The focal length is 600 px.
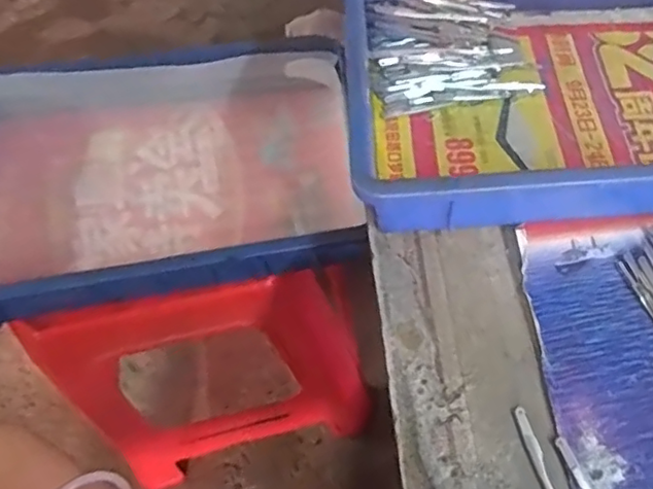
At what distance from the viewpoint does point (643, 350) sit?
15.61 inches

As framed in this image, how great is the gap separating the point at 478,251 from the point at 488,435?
13.8cm

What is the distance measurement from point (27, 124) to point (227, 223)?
10.74 inches

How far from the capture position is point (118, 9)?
66.88 inches

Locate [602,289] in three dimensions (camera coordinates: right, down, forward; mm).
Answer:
(209, 35, 425)

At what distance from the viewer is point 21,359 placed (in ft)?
4.028

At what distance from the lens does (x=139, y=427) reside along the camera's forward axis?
916 millimetres

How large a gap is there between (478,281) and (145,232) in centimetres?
40.4

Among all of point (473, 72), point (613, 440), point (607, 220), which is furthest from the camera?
point (473, 72)

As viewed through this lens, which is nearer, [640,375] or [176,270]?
[640,375]

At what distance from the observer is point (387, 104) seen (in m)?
0.530

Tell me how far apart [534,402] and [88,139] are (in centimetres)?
60.2

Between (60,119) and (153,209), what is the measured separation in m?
0.176

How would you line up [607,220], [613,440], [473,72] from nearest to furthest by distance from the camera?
[613,440] → [607,220] → [473,72]

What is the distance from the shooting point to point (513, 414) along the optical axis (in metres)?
0.388

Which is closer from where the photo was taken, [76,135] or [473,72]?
[473,72]

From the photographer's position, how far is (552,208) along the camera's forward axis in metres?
0.436

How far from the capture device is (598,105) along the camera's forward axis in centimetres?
51.4

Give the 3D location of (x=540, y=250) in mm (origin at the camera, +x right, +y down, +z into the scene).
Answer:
(166, 5, 445)

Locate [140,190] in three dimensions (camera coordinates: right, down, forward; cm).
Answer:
(-19.2, -6.1, 73.8)

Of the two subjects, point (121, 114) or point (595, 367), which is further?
point (121, 114)

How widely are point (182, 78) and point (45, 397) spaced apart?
69.5cm

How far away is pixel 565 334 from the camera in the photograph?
41.1 centimetres
